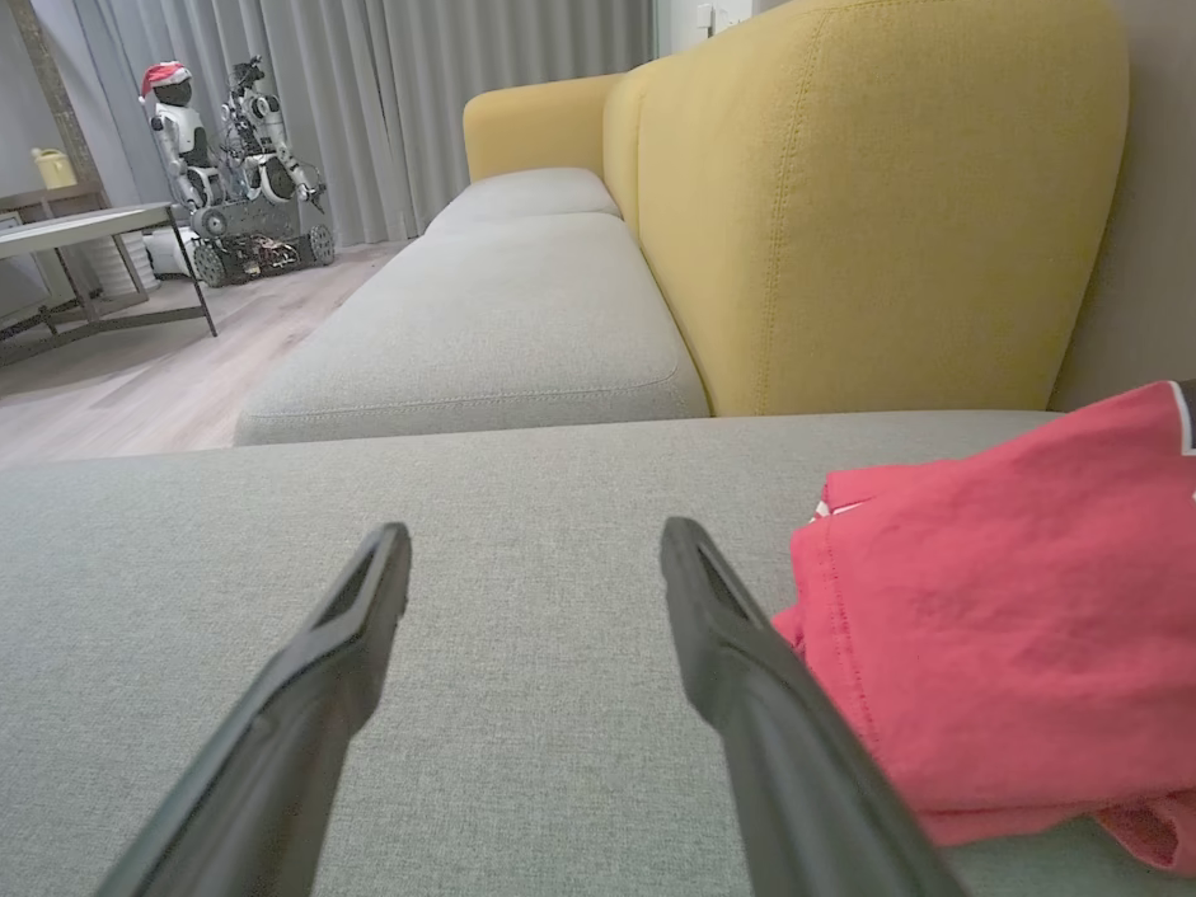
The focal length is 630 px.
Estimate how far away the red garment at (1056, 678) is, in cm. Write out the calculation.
Physical span ~ 14.1 cm
Endpoints: (1056, 421), (1056, 825)
Span in the image = 825 - 421 = 404 px
Depth = focal length * physical span / span in the image = 630 * 14.1 / 404 = 22.0 cm
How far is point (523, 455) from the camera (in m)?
0.465
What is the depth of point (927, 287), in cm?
53.5
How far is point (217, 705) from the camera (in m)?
0.287
